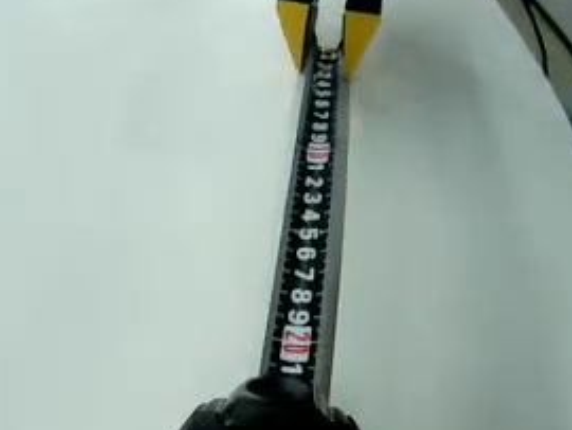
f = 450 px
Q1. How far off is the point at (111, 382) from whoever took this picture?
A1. The point at (111, 382) sits about 158 millimetres away.

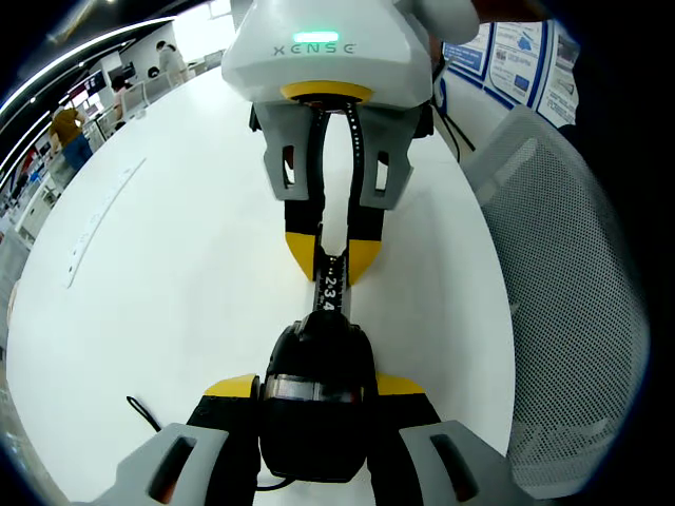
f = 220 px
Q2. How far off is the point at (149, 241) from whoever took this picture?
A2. The point at (149, 241) sits about 205 millimetres away.

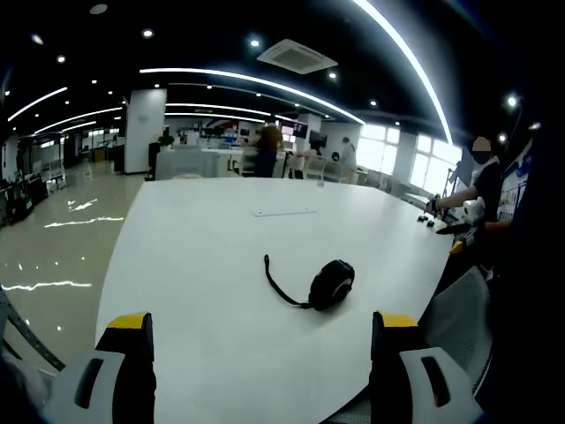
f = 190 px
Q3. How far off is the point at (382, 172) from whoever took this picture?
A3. The point at (382, 172) sits about 4929 millimetres away.

